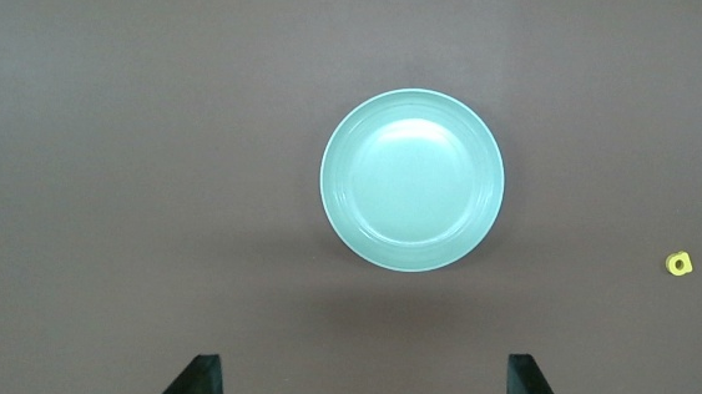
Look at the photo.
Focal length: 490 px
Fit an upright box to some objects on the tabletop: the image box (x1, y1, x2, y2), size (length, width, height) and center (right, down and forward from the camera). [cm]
- light green plate: [320, 89, 504, 272]; [19.3, 19.3, 2.1]; [6.7, -1.8, 53.1] cm

